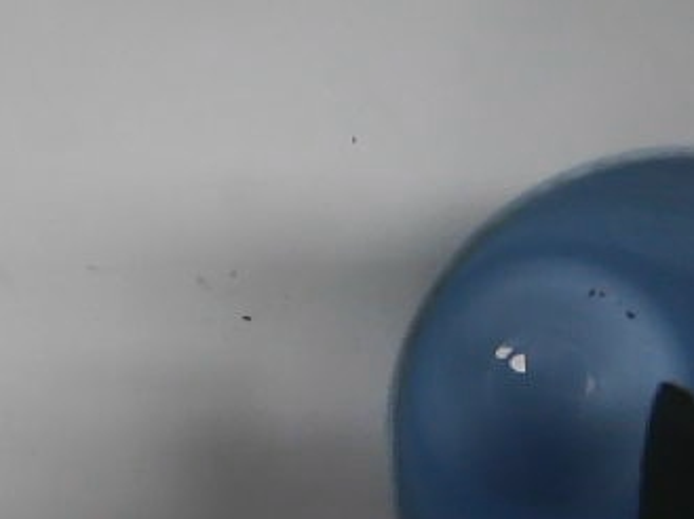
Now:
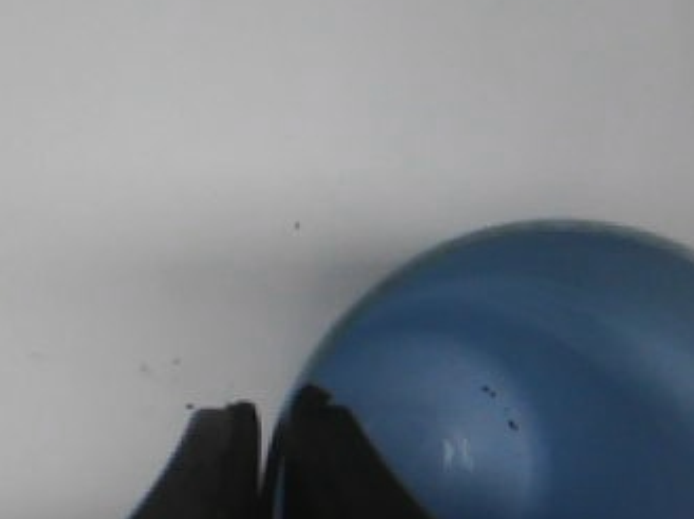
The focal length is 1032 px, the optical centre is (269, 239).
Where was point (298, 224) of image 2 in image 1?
[362, 131]
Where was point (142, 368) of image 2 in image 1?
[205, 274]
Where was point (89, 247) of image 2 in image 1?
[153, 155]
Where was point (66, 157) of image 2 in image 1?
[129, 64]
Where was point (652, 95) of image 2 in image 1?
out of view
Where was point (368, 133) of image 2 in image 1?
[433, 40]
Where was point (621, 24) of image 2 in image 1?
out of view
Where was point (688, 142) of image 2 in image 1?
out of view
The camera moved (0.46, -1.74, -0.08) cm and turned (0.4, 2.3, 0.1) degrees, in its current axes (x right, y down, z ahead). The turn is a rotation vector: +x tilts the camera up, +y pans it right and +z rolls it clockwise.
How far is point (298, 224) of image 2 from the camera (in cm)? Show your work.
Same point in image 1: (362, 131)
Lens distortion: small
Corrected for the turn = (362, 131) rotated by (-0.4, -2.3, -0.1) degrees = (320, 138)
Disparity in y = 138 − 224 = -86 px
Pixels from centre = 138 − 239 = -101 px
Depth = (focal length × move down − pixels from centre × move ahead) / disparity = (1032 × (-1.74) − (-101) × (-0.08)) / (-86) = (-1795.68 − 8.08) / (-86) = -1803.76 / (-86) = 21.0 cm
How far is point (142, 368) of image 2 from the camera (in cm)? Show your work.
Same point in image 1: (205, 274)
Lens distortion: small
Corrected for the turn = (205, 274) rotated by (-0.4, -2.3, -0.1) degrees = (163, 281)
Disparity in y = 281 − 368 = -87 px
Pixels from centre = 281 − 239 = 42 px
Depth = (focal length × move down − pixels from centre × move ahead) / disparity = (1032 × (-1.74) − 42 × (-0.08)) / (-87) = (-1795.68 − (-3.36)) / (-87) = -1792.32 / (-87) = 20.6 cm
